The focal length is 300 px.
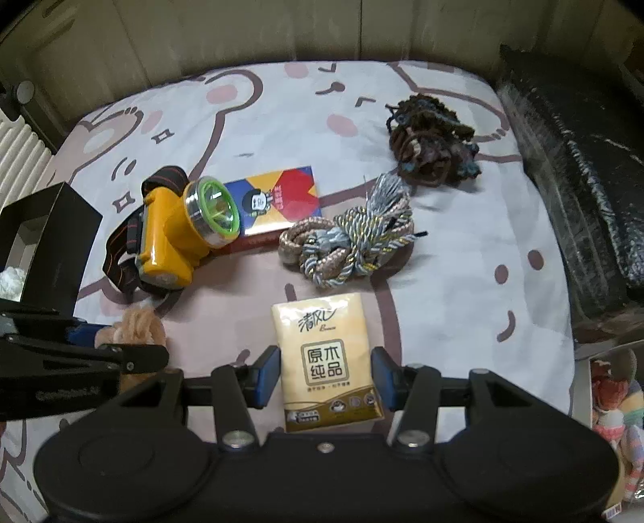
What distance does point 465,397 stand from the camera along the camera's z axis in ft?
0.275

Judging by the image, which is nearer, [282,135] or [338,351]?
[338,351]

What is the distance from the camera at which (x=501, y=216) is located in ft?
0.784

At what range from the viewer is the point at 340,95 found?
0.999 feet

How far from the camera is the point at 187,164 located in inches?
10.76

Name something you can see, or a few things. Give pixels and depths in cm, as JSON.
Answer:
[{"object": "tissue pack", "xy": [326, 354], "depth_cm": 14.6}]

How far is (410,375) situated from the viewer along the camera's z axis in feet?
0.320

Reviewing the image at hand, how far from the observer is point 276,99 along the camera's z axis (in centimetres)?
30.5

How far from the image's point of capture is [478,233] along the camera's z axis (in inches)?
9.15

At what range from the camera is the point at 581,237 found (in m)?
0.190

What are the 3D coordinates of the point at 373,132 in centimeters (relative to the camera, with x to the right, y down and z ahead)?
(4.6, -15.0, 27.8)

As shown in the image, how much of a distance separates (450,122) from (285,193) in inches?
5.91

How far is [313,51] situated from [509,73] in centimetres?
26.9

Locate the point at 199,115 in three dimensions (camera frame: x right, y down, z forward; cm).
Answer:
(-15.9, -20.3, 30.6)

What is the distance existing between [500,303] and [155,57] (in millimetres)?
562

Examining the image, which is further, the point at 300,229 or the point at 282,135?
the point at 282,135

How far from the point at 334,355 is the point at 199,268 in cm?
14.3

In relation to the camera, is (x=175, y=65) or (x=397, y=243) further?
(x=175, y=65)
